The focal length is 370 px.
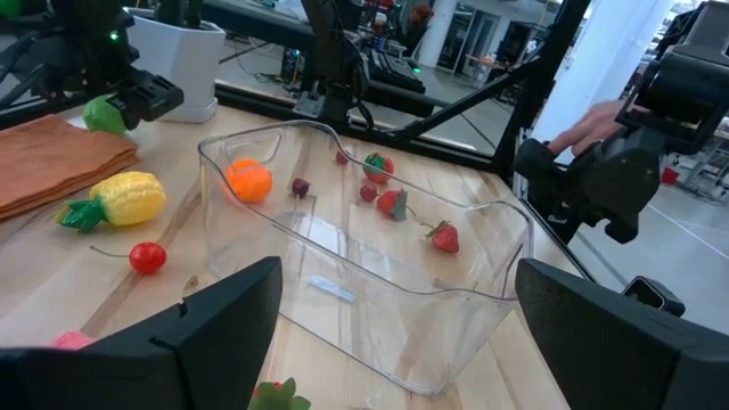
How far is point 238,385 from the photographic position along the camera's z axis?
0.08m

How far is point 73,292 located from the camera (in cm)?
23.6

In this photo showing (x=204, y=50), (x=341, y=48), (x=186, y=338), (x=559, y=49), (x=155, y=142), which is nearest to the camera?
(x=186, y=338)

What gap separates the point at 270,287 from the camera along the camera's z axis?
95 mm

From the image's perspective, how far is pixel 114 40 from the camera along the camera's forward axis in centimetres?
38.0

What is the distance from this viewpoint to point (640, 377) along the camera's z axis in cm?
6.5

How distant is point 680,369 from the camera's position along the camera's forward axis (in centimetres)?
5.8

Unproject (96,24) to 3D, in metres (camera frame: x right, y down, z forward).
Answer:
(-0.269, -0.184, 0.361)

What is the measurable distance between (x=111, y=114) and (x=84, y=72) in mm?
45

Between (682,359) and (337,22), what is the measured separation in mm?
578

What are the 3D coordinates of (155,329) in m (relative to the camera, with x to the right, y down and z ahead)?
(-0.037, 0.021, 0.063)

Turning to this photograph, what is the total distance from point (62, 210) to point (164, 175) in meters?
0.09

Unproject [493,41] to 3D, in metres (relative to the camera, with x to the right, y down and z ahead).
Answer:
(1.253, -1.673, 3.640)

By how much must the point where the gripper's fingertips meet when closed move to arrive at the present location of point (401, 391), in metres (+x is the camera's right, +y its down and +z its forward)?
(0.012, 0.098, 0.128)

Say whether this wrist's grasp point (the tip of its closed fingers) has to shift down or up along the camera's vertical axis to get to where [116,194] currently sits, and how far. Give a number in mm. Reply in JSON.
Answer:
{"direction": "up", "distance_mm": 32}

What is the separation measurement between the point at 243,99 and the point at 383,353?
1.712ft

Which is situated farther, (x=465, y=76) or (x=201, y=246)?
(x=465, y=76)

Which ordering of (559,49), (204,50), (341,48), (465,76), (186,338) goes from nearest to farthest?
(186,338) → (204,50) → (341,48) → (559,49) → (465,76)

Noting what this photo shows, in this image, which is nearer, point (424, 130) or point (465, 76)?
point (424, 130)

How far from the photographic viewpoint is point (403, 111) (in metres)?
0.74

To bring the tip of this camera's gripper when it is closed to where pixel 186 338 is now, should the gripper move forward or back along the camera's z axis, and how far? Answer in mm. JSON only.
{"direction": "back", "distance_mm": 49}

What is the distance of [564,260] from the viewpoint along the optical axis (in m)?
0.44

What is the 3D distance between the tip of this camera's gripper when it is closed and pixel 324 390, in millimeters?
152

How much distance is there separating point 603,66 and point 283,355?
4271 mm

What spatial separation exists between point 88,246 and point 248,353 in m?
0.26

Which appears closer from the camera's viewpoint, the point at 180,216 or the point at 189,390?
the point at 189,390

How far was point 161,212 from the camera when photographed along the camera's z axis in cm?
31.9
